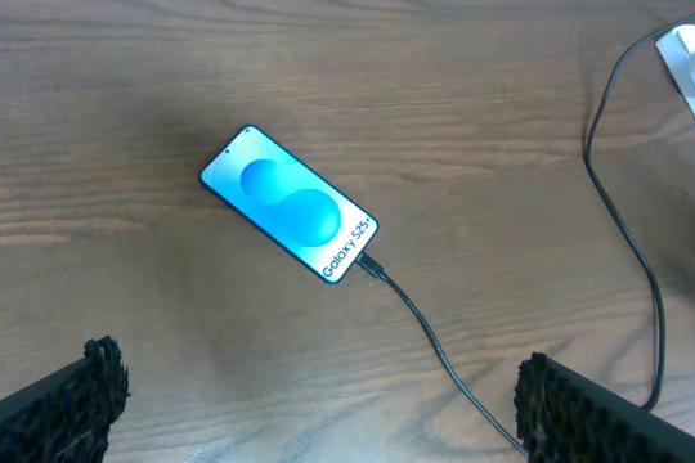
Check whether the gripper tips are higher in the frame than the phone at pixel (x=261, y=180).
No.

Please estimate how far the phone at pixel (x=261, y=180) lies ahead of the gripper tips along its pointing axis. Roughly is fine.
That'd be 288 millimeters.

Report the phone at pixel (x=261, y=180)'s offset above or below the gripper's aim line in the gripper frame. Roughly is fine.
Move the gripper 53 millimeters down.

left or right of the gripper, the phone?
Hmm, left.

